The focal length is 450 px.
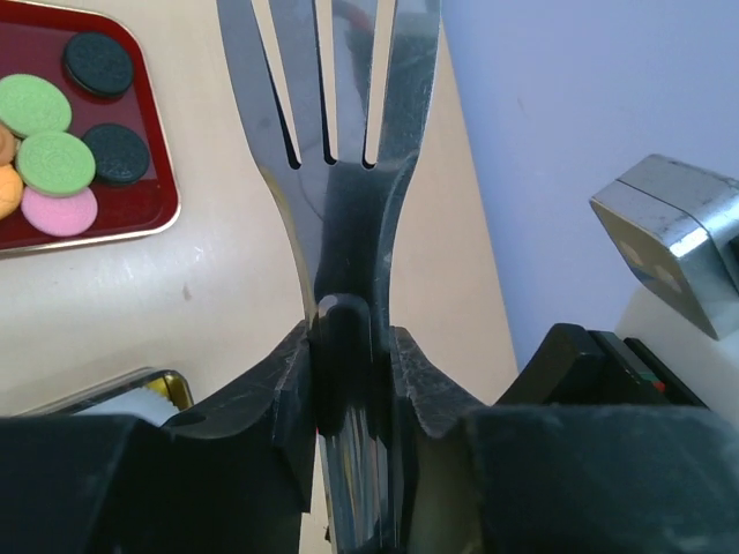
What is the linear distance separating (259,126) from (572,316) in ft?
2.075

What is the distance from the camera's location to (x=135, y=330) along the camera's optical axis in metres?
0.347

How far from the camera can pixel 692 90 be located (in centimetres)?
49.0

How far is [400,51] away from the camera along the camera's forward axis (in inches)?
3.77

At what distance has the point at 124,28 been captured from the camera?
1.116ft

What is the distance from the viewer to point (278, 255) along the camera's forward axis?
1.439 ft

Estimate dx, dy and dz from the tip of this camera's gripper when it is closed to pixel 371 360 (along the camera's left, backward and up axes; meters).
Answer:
(-0.005, 0.034, -0.003)

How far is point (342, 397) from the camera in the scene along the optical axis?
0.117m

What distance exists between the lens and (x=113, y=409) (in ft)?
1.026

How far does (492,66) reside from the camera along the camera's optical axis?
642 millimetres

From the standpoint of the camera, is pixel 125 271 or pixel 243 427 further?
pixel 125 271

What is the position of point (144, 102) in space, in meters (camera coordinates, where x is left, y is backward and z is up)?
(0.181, -0.355, 0.144)

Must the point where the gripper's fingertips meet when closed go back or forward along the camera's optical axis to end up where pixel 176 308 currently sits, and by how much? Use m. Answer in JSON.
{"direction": "forward", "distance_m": 0.220}

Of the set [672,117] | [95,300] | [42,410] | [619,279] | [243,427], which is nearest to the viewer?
[243,427]

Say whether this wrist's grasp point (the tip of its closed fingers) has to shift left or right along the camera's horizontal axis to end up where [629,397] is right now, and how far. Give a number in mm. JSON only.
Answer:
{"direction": "right", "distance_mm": 82}

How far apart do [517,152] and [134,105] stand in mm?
493

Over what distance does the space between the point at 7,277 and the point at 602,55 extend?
2.091ft

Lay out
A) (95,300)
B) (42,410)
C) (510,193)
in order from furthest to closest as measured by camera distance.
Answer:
(510,193)
(95,300)
(42,410)

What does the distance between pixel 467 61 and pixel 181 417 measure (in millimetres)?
709

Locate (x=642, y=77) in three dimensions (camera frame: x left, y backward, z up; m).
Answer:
(-0.313, -0.518, 0.239)

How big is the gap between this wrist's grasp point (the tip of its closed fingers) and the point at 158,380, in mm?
233

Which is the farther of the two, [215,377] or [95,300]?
[215,377]

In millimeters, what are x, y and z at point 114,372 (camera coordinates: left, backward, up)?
(193, -336, -66)

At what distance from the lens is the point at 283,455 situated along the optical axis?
0.081 meters

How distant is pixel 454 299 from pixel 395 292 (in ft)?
0.371

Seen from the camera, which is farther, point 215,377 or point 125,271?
point 215,377

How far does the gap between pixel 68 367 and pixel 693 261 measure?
0.365 metres
